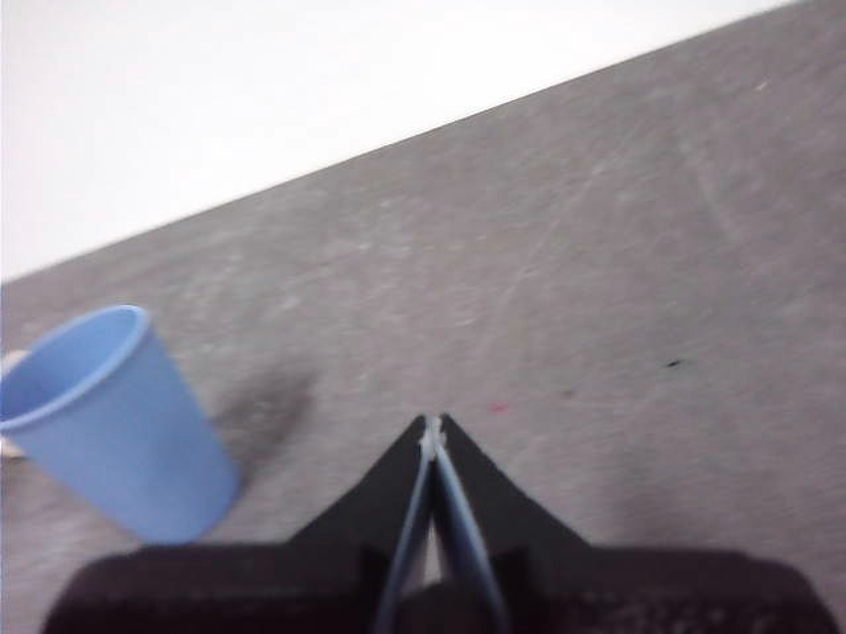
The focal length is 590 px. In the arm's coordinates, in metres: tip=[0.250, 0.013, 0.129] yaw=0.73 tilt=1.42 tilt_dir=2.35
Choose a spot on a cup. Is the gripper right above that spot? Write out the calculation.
Cup: at (111, 422)
Going straight down, the gripper lands: below the image
Offset right in the image ≈ -0.154 m
Offset up in the image ≈ 0.095 m
Image right, in the arm's axes = (cos(yaw), sin(yaw)) = (cos(0.73), sin(0.73)) = (0.745, 0.667)
Image up, in the arm's axes = (-sin(yaw), cos(yaw)) = (-0.667, 0.745)
Move = offset right × image right + offset up × image up = -0.154 × (0.745, 0.667) + 0.095 × (-0.667, 0.745) = (-0.178, -0.032) m
New position = tip + move = (0.250, 0.013) + (-0.178, -0.032) = (0.072, -0.019) m
Distance to move = √((-0.178)² + (-0.032)²) = 0.181 m
Lined up (within 0.02 m)? 0.181 ≥ 0.02, so no
